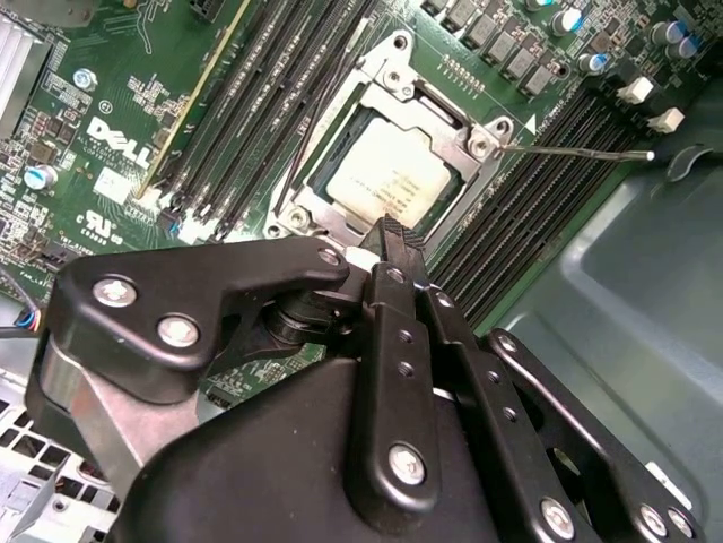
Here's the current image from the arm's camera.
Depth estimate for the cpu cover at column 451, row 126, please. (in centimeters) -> 18.5 centimeters from the camera.
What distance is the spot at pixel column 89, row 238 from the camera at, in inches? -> 7.7 inches.
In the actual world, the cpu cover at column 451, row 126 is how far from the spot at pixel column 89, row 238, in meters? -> About 0.164 meters apart.
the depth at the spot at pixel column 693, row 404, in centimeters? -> 13.2 centimeters or so.
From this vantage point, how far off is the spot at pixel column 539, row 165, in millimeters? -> I'd estimate 199 millimeters.
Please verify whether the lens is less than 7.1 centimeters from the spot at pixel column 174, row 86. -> No.
